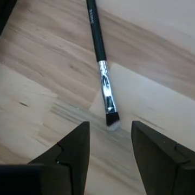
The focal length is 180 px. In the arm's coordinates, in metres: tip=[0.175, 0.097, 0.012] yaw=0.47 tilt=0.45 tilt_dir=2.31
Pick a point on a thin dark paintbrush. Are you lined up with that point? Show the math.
Thin dark paintbrush: pixel (101, 65)
Spot straight below the gripper: (114, 126)
Error right in the image ~ -0.010 m
Error up in the image ~ 0.049 m
Image right, in the arm's axes = (cos(yaw), sin(yaw)) = (cos(0.47), sin(0.47)) = (0.892, 0.453)
Image up, in the arm's axes = (-sin(yaw), cos(yaw)) = (-0.453, 0.892)
Move = error right * image right + error up * image up = -0.010 * (0.892, 0.453) + 0.049 * (-0.453, 0.892) = (-0.031, 0.039) m
New position = tip + move = (0.175, 0.097) + (-0.031, 0.039) = (0.144, 0.136) m
Distance to move = sqrt((-0.031)**2 + 0.039**2) = 0.050 m
Lined up (within 0.02 m)? 0.050 >= 0.02, so no
